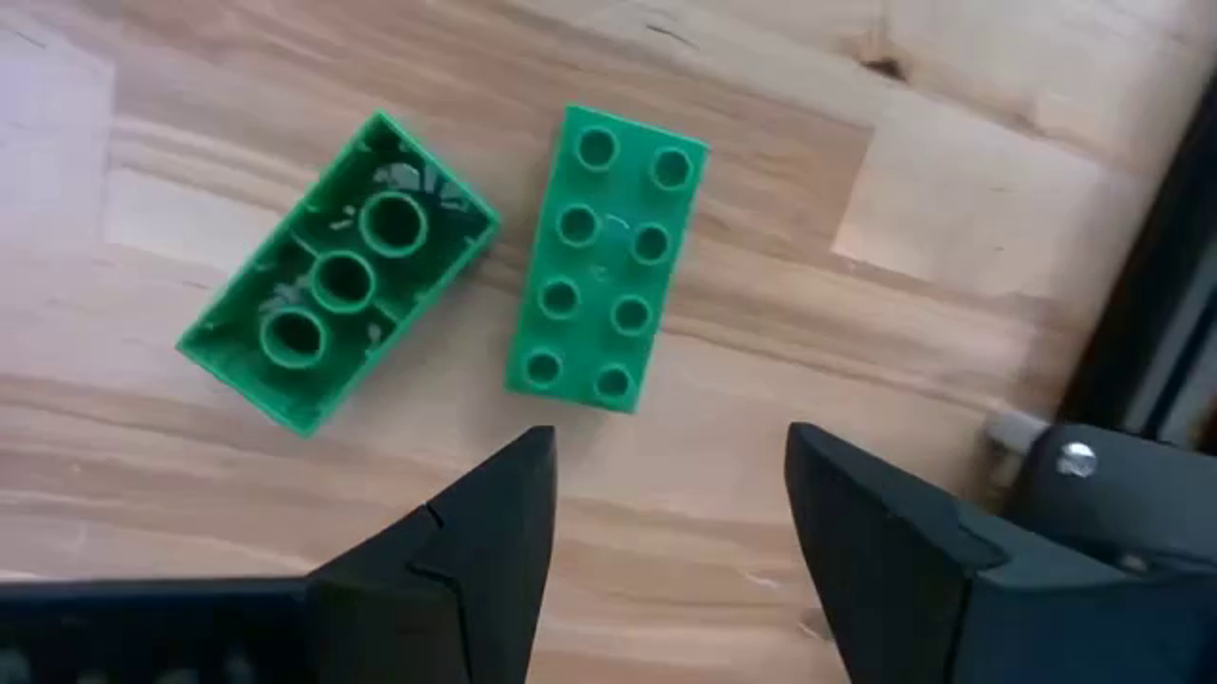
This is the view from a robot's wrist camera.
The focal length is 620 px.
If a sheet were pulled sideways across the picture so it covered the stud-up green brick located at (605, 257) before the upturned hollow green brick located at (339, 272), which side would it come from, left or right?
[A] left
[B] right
B
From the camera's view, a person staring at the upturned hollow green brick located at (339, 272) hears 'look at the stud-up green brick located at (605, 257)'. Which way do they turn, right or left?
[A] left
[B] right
B
